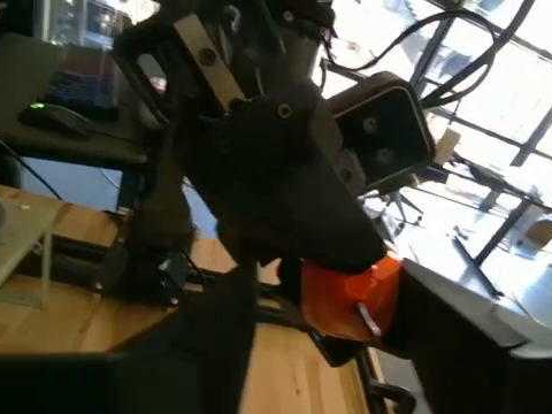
(1) Between the orange fruit at <352, 296> and point <300, 29>, how far is it?
a: 0.182 metres b: 0.113 metres c: 0.294 metres
Solution: a
(2) From this vantage point, how far off is point <67, 337>?
a: 0.803 metres b: 0.483 metres
Solution: b
(3) Give me the range from the camera to the orange fruit at <352, 296>.
a: 0.142 metres b: 0.067 metres c: 0.098 metres
Solution: c
(4) how far apart point <122, 298> and point <67, 337>
a: 0.092 metres b: 0.163 metres
Solution: a
(5) Tell me how far into the scene point <122, 298> sits, measured from the camera.
a: 1.263 metres b: 0.561 metres c: 1.896 metres d: 0.841 metres
Solution: b
(6) Give the depth of point <171, 339> relative to the camera.
a: 0.029 metres b: 0.132 metres c: 0.013 metres d: 0.061 metres
Solution: d
